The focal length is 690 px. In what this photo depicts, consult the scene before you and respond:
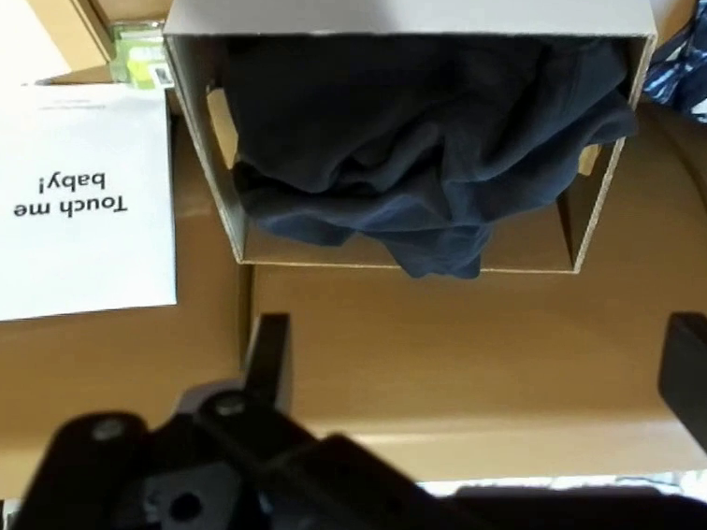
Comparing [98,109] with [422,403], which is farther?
[98,109]

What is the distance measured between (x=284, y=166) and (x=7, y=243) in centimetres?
36.8

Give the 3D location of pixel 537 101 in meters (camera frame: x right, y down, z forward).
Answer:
(0.146, -0.130, 0.546)

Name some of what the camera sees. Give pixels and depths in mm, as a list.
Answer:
- hoodie [425, 142]: 551 mm

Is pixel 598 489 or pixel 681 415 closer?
pixel 598 489

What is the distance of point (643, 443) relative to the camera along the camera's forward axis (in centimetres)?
79.9

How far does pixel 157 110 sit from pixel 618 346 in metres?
0.62

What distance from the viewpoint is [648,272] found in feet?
2.73

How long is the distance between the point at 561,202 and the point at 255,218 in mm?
366

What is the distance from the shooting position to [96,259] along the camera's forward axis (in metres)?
0.78

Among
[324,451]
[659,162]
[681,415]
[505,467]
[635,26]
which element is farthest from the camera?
[659,162]

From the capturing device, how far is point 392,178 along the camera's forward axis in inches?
23.07

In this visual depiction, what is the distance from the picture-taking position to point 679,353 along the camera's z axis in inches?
6.08

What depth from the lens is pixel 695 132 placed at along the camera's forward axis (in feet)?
3.12

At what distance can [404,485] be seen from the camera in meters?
0.09

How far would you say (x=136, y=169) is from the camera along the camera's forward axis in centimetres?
83.0

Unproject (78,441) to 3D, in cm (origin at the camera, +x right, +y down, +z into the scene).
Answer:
(-4.2, 2.7, 10.4)

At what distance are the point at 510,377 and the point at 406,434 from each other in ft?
0.44
